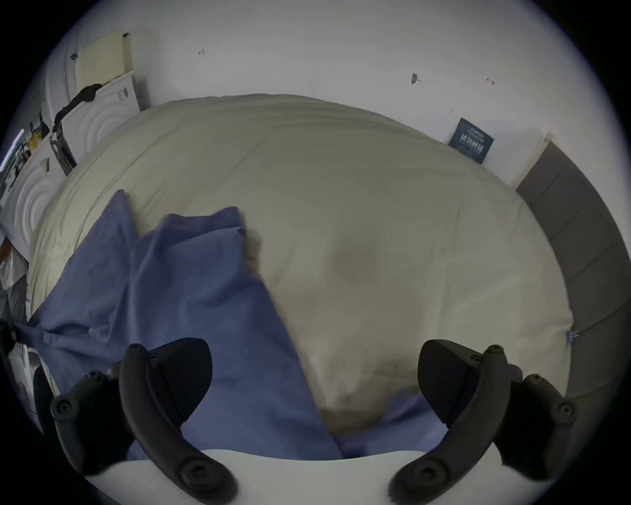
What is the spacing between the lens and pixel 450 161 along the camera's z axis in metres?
0.38

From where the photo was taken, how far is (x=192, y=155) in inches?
10.52

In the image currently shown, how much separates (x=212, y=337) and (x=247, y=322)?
3.3 cm

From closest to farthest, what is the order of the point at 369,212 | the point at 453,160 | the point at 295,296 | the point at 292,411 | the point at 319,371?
the point at 292,411
the point at 319,371
the point at 295,296
the point at 369,212
the point at 453,160

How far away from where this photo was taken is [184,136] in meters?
0.31

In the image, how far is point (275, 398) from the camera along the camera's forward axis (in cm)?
11.0

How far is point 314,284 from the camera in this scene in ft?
0.56

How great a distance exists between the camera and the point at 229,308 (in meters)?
0.14

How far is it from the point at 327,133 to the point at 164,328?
414mm

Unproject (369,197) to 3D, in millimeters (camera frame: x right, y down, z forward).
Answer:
(73, -75, 239)

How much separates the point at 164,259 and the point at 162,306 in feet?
0.15

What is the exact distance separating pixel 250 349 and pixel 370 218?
0.624 feet

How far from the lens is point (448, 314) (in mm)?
162

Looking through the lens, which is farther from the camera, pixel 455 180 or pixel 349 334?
pixel 455 180

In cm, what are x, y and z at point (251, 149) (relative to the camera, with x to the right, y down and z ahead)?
(-11.2, -18.1, 28.1)

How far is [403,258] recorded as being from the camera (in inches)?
7.61

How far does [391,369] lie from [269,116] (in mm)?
536

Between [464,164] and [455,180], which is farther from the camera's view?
[464,164]

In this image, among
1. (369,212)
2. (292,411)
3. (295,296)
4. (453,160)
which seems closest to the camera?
(292,411)

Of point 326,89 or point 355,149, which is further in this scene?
point 326,89

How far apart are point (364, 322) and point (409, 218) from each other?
0.15 m

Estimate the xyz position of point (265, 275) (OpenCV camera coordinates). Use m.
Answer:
(-0.047, 0.021, 0.170)

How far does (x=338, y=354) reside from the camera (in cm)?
14.1
